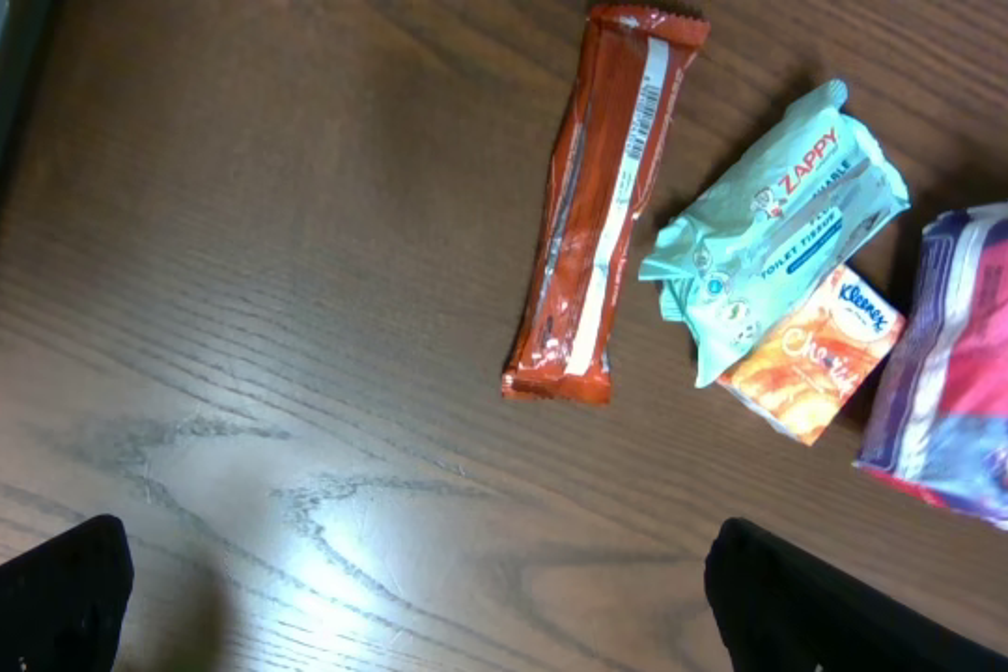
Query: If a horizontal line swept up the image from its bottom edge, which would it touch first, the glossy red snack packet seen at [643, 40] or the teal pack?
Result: The teal pack.
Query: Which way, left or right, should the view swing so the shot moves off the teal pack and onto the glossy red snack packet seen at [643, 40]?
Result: Left.
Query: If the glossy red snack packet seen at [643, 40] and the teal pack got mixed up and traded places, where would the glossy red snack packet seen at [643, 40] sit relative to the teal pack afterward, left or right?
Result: Right.
